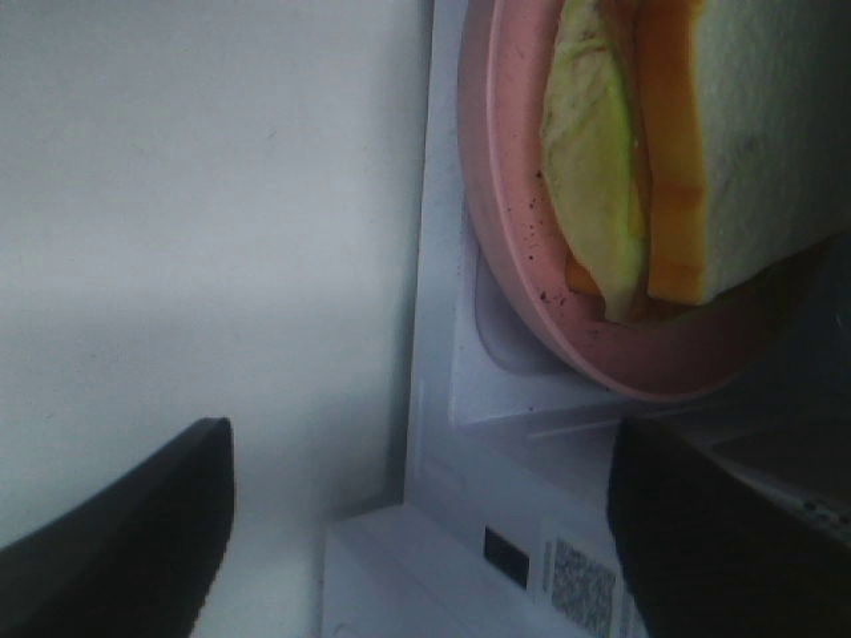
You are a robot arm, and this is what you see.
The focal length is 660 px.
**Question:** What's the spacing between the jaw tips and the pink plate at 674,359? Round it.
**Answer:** roughly 7 inches

